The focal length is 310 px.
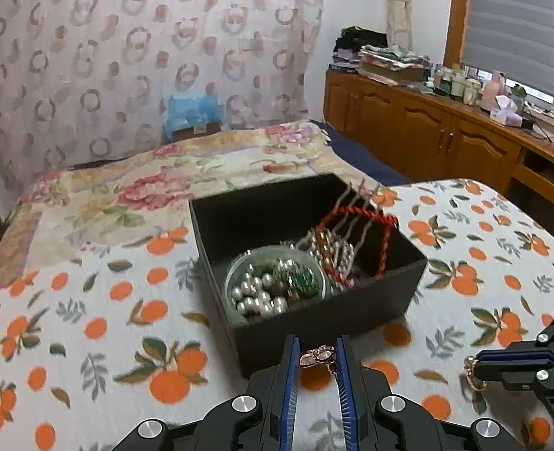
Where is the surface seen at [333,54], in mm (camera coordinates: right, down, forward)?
(373, -1306, 2053)

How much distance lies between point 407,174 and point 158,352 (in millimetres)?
1718

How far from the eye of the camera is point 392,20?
1688mm

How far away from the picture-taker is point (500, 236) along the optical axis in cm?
29.7

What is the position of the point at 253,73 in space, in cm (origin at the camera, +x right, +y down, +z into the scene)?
(-18.6, -103.5, 192.1)

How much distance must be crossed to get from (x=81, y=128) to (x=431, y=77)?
2.203 meters

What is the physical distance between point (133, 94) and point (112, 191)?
3.306ft

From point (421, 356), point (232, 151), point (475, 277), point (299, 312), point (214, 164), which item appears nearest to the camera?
point (299, 312)

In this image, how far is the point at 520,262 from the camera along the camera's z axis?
0.258m

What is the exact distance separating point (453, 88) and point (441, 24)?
1.692 ft

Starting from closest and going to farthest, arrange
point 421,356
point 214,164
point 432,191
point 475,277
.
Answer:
point 421,356
point 475,277
point 432,191
point 214,164

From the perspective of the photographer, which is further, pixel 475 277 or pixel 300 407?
pixel 475 277

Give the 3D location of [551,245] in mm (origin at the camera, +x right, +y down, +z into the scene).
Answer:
(357, 12, 286)

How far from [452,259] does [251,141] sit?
1171 millimetres

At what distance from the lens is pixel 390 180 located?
3.436ft

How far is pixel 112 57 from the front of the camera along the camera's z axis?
4.878 ft

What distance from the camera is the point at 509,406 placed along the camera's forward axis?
0.138 metres

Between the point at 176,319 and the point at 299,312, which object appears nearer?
the point at 299,312

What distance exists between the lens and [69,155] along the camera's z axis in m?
1.659

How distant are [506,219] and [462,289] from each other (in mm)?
184

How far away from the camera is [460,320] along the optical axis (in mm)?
204

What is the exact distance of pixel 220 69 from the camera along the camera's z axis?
6.055 ft

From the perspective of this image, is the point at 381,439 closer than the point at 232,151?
Yes
